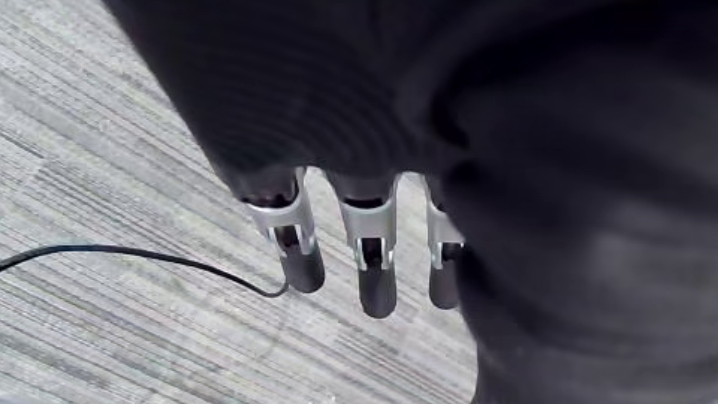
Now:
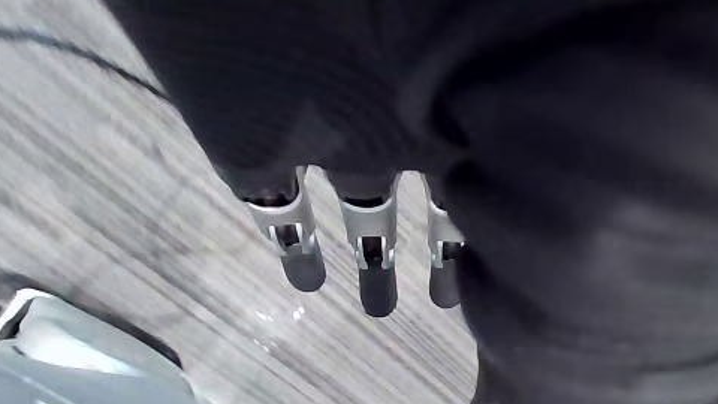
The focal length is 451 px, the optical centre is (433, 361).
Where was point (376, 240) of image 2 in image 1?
on the gripper
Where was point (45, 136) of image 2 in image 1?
[83, 304]
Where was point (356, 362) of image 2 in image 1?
out of view
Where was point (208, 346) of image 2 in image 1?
out of view
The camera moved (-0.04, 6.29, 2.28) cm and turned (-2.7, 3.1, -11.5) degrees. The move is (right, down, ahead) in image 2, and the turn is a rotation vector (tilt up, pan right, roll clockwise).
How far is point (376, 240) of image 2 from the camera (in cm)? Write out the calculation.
Match in image 1: it moves with the camera, so can't triangulate
Estimated depth ≈ 16.0 cm
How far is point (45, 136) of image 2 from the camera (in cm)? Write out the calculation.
Match in image 1: (83, 304)
Lens distortion: small
With the camera's turn undone = (83, 304) rotated by (2.7, -3.1, 11.5) degrees = (60, 204)
Parallax in y = 204 - 136 = 68 px
Pixels from centre = 204 - 361 = -157 px
Depth = (focal length · move down - pixels from centre · move ahead) / parallax = (451 · 6.29 - (-157) · 2.28) / 68 = (2836.79 - (-357.96)) / 68 = 3194.75 / 68 = 47.0 cm
